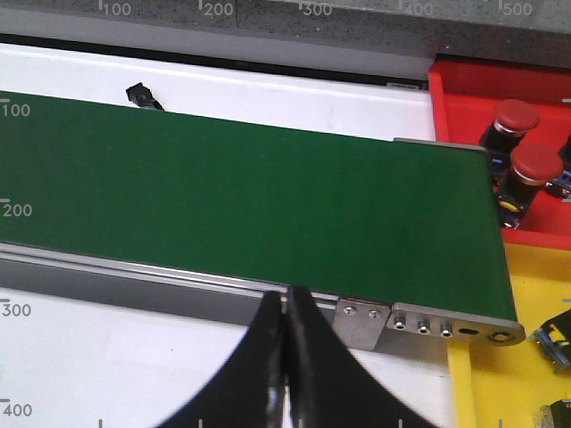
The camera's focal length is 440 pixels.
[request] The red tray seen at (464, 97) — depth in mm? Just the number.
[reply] 511
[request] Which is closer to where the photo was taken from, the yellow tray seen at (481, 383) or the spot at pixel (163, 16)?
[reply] yellow tray seen at (481, 383)
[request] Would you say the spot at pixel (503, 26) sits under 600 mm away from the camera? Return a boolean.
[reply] true
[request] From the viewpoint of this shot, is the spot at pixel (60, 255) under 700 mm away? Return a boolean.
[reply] true
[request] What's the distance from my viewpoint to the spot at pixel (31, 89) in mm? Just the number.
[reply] 512
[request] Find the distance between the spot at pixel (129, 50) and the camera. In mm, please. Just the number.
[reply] 553
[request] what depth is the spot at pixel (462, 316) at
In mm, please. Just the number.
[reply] 267
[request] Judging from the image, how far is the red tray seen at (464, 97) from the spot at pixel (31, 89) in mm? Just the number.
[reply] 500
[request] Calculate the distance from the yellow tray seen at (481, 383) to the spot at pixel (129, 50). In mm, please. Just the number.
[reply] 519
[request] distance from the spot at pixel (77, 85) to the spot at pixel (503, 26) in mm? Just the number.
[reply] 467
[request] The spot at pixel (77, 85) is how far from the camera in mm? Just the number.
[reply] 519
